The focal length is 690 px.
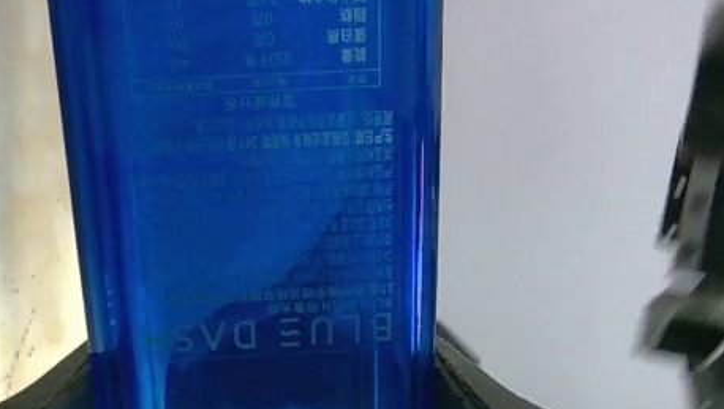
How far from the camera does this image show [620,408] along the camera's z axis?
80.1 cm

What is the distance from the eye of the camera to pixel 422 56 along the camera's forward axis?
10.6 centimetres

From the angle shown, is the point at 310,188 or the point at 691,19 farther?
the point at 691,19

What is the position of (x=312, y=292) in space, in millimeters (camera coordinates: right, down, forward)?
(-8, 14, 108)

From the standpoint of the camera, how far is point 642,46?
670 millimetres

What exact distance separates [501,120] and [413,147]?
2.063 ft

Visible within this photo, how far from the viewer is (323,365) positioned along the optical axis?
11.0cm

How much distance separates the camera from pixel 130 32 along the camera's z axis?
97 millimetres

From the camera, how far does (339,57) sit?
103 mm

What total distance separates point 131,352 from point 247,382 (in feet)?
0.063

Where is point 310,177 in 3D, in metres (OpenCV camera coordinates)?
(-0.008, -0.004, 0.105)

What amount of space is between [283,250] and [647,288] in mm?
709

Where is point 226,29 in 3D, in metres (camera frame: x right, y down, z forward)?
(-0.020, -0.025, 0.099)

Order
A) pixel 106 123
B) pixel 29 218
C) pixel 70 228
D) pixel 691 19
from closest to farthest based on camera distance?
1. pixel 106 123
2. pixel 29 218
3. pixel 70 228
4. pixel 691 19

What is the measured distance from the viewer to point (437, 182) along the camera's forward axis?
4.40 inches

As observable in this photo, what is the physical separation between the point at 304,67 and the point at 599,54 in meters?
0.630

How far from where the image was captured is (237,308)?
10.6cm

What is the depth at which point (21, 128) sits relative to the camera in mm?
197

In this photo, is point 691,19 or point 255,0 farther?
point 691,19

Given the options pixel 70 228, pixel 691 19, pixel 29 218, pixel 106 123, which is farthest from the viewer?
pixel 691 19

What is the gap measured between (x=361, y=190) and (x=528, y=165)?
64.5cm

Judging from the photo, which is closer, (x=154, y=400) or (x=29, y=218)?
(x=154, y=400)

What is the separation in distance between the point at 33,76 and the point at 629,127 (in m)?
0.610
